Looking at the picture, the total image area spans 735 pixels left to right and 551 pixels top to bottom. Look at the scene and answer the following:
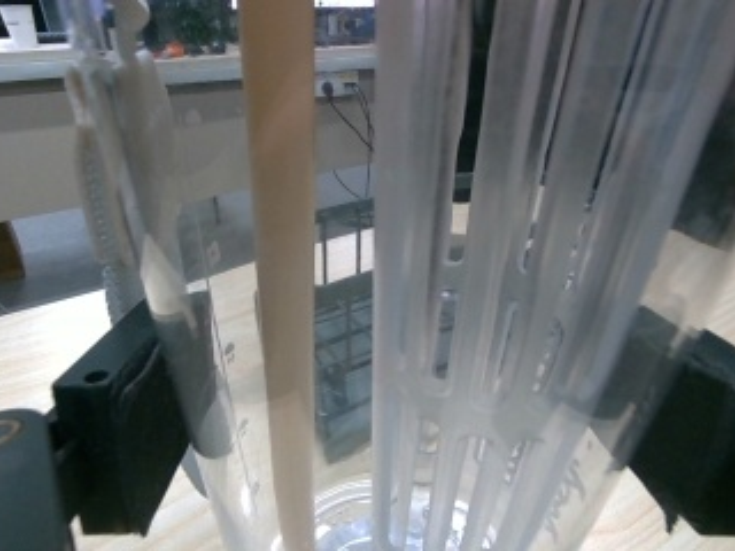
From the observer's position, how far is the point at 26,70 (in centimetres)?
118.6

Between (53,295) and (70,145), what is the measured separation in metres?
0.526

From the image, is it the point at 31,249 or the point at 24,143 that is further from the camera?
the point at 31,249

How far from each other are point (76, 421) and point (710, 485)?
8.8cm

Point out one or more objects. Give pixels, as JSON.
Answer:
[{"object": "clear jar", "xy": [462, 285]}]

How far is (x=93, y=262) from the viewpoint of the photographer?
69.15 inches

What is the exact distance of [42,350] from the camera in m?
0.347

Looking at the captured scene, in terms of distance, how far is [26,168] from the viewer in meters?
1.301

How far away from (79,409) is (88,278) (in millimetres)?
1838

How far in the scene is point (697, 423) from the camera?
0.073m

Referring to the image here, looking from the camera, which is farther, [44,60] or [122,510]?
[44,60]

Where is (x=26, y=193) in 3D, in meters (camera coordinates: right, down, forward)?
(-0.935, -0.223, 1.328)

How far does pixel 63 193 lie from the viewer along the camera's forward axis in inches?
53.82

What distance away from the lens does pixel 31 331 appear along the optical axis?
1.197ft

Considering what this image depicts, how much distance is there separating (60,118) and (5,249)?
0.604m

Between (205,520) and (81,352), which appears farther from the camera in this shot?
(81,352)

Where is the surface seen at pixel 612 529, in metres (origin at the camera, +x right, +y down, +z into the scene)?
(0.115, 0.119, 0.236)

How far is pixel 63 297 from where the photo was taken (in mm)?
1553
